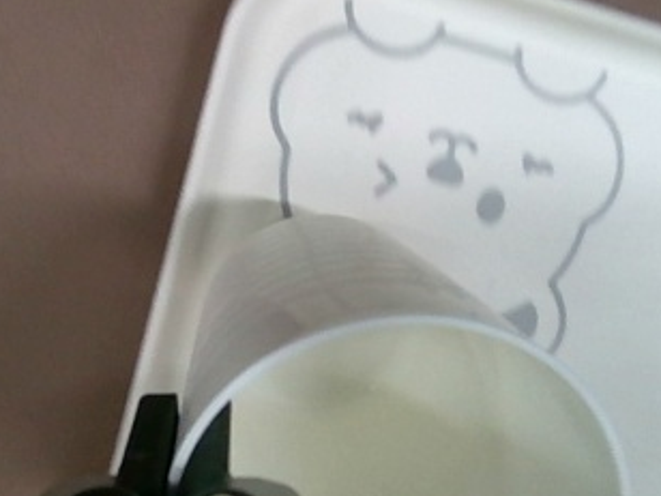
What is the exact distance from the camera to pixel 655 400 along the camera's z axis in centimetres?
25.8

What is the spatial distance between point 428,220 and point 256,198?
47mm

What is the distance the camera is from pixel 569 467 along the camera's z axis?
169 mm

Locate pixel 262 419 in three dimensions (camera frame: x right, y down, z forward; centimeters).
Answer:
(-1.8, 4.4, 21.9)

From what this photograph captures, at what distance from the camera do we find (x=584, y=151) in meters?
0.237

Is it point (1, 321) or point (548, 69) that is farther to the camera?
point (548, 69)

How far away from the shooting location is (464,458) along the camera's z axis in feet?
0.652

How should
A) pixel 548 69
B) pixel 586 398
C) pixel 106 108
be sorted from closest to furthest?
pixel 586 398 < pixel 106 108 < pixel 548 69

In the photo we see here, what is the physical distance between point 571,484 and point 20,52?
15.6 cm

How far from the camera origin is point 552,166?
23.5cm

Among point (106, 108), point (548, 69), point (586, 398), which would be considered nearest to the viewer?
point (586, 398)

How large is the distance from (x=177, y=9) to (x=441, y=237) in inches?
3.64

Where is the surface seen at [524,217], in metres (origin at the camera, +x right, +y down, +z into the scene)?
(0.052, -0.009, 0.236)

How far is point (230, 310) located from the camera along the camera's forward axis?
0.170 meters

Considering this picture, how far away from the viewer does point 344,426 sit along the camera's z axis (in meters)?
0.220

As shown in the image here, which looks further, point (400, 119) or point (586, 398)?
point (400, 119)

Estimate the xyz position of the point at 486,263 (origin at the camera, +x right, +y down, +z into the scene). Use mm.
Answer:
(42, 3, 235)

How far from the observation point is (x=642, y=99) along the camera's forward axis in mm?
239

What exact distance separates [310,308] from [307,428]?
0.088m

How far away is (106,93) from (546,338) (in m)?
0.139

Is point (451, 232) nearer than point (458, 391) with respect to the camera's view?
No

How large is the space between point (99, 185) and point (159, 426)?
0.260 feet

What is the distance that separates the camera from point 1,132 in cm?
19.9
